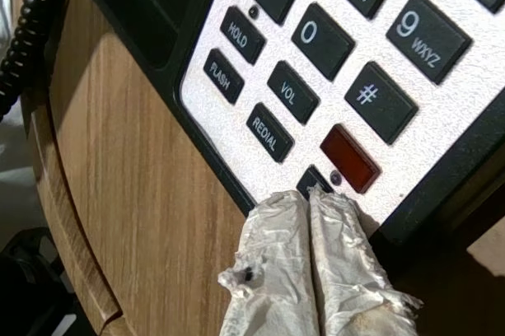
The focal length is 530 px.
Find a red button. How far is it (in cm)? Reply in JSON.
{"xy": [353, 162], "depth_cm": 11.6}
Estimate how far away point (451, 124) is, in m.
0.098
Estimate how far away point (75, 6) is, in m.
0.236
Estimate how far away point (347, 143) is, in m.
0.116
